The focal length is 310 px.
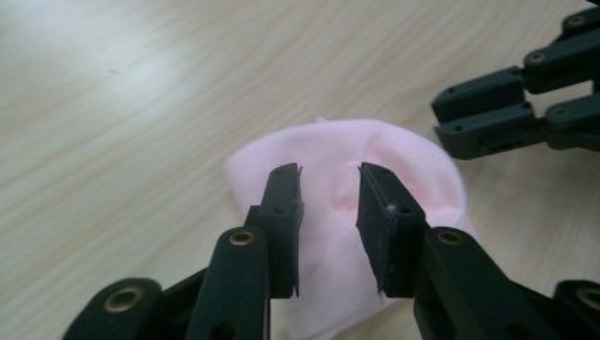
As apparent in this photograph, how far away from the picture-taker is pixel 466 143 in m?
0.15

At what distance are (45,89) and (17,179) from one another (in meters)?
0.06

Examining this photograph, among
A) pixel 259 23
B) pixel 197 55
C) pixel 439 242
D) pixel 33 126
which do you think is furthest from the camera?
pixel 259 23

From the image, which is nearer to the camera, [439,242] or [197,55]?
[439,242]

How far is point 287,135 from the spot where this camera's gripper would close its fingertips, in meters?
0.03

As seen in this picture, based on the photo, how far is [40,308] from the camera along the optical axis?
126mm

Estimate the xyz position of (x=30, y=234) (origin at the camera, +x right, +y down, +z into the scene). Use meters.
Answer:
(-0.124, 0.029, 0.140)

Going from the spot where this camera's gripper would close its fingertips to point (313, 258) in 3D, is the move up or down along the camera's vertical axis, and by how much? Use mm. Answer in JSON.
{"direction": "down", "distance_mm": 22}

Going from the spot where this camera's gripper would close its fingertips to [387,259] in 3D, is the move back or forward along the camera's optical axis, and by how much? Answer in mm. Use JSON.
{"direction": "back", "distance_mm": 36}

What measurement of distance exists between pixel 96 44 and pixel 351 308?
22.6cm

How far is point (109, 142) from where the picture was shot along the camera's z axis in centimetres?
16.8

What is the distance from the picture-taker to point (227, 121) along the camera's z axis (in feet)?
0.59

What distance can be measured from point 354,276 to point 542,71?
0.13 m

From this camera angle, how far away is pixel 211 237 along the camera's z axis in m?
0.14

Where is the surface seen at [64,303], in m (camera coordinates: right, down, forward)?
(-0.098, 0.055, 0.127)

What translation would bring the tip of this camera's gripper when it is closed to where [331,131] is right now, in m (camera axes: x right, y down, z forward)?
(0.003, -0.024, 0.013)

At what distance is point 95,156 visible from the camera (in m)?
0.16

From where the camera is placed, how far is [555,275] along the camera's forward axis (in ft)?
0.47

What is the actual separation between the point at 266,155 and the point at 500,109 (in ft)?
0.37

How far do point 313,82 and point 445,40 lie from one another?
11.2cm

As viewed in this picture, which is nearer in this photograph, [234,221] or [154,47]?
[234,221]

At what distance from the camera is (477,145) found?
149 mm

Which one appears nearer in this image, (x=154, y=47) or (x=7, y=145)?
(x=7, y=145)

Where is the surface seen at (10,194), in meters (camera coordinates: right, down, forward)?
(-0.142, 0.012, 0.149)

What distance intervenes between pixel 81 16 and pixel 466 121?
0.864ft

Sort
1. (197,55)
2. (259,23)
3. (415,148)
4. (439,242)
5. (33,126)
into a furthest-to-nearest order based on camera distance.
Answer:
(259,23)
(197,55)
(33,126)
(415,148)
(439,242)

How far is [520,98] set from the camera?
0.14 metres
